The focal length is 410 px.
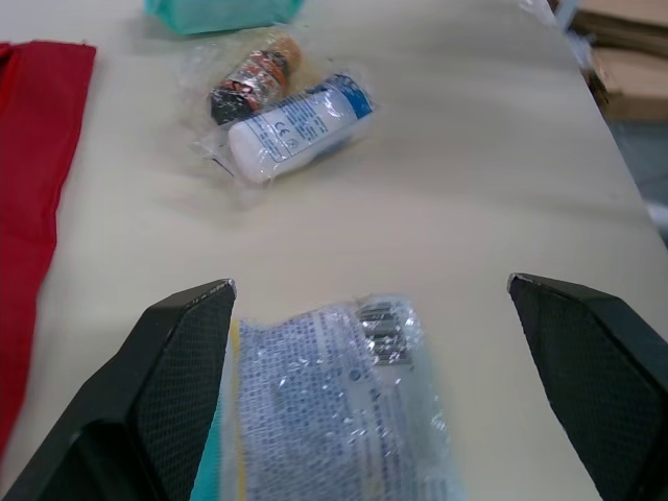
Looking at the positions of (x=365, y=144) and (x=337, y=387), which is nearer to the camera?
(x=337, y=387)

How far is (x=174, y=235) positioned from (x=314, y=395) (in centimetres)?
8.7

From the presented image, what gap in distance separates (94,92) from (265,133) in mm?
104

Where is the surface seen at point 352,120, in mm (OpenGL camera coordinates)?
(8, 61, -187)

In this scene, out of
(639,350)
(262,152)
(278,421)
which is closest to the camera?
(639,350)

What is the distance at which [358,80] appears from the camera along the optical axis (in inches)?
8.85

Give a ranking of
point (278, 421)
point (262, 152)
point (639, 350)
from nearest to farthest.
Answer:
point (639, 350) < point (278, 421) < point (262, 152)

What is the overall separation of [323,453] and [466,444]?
4.8 centimetres

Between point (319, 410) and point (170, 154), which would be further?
point (170, 154)

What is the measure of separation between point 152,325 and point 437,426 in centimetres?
9.8

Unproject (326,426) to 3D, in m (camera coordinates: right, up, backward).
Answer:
(-0.003, -0.050, -0.118)

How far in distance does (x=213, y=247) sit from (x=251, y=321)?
0.04m

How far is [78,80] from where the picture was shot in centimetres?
20.3

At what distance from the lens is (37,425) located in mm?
122

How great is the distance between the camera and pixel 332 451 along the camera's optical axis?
11.6 centimetres

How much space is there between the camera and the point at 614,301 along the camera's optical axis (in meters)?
0.07

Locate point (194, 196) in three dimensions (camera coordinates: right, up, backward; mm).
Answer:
(-60, 24, -174)

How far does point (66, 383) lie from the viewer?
0.13 m

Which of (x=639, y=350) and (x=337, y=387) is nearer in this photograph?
(x=639, y=350)

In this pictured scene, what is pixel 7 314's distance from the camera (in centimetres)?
13.6

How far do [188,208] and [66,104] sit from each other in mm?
89

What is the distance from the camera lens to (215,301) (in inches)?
3.59

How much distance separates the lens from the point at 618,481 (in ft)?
0.21
